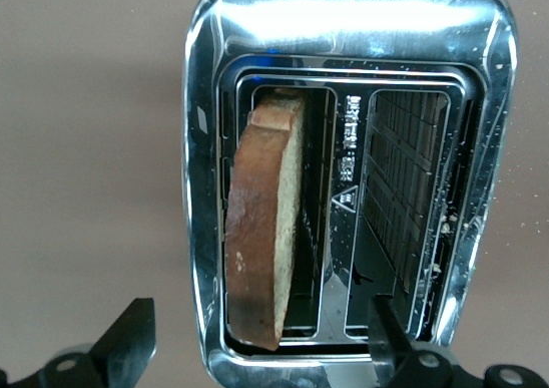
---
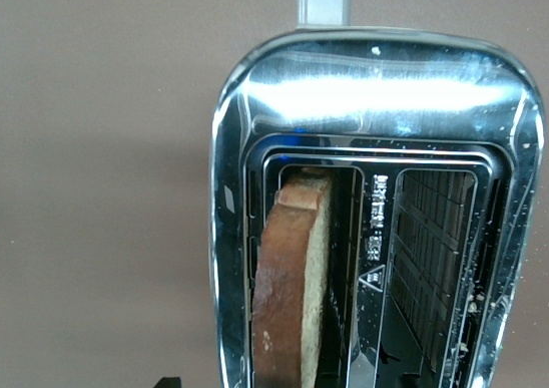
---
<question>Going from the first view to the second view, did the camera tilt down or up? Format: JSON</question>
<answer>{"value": "up"}</answer>
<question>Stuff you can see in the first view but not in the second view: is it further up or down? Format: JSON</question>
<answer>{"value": "down"}</answer>
